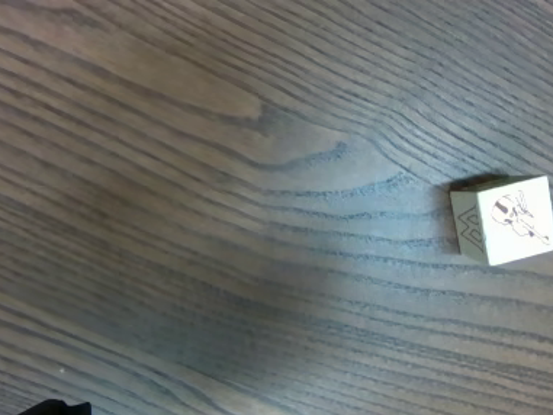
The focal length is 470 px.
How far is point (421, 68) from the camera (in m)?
0.206
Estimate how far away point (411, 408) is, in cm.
23.0
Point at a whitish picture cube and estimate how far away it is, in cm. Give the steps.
Pixel: (502, 209)
Edges: (497, 180), (512, 260)
Apparent size = sqrt((512 - 497)**2 + (260 - 180)**2) = 81 px
Real size ~ 3.3 cm
Depth = focal length * real size / apparent size = 470 * 3.3 / 81 = 19.1 cm
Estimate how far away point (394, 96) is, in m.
0.207
